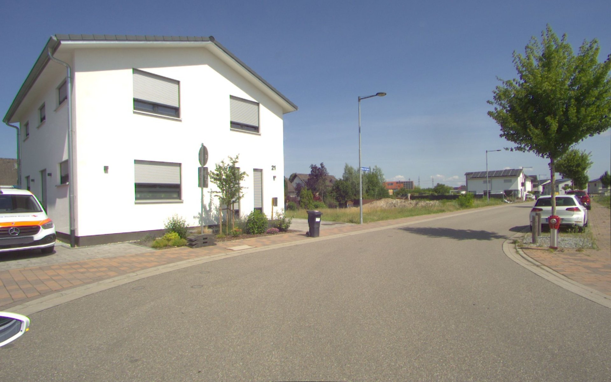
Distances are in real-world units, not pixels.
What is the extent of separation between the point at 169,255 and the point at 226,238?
3067 millimetres

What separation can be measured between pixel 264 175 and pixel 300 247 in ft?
20.5

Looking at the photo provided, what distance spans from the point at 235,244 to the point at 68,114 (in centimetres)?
685

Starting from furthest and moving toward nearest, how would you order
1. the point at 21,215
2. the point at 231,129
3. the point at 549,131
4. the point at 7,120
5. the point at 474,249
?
the point at 7,120, the point at 231,129, the point at 549,131, the point at 474,249, the point at 21,215

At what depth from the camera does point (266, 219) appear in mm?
12474

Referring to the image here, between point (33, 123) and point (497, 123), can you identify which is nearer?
point (497, 123)

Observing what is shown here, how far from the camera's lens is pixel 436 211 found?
85.0 feet

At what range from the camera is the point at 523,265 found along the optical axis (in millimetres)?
7239

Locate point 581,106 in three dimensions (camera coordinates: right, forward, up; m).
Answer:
(8.01, 9.07, 2.53)

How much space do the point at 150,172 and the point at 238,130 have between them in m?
4.23

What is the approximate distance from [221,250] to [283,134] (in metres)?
8.56

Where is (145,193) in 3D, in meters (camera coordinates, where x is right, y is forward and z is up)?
(-5.73, 11.19, 0.13)

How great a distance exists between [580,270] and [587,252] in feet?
7.81

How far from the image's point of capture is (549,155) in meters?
10.2

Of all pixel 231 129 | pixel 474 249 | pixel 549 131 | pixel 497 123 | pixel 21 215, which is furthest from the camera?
pixel 231 129

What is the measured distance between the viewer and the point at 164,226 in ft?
37.5

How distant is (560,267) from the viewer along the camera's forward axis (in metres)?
6.84

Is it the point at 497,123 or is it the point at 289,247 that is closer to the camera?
the point at 289,247

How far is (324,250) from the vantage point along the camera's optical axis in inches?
351

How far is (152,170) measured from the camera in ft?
36.9

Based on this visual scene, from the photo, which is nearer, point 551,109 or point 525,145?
point 551,109

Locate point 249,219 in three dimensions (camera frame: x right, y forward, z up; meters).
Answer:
(-2.25, 12.38, -0.86)

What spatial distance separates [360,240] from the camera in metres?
11.0
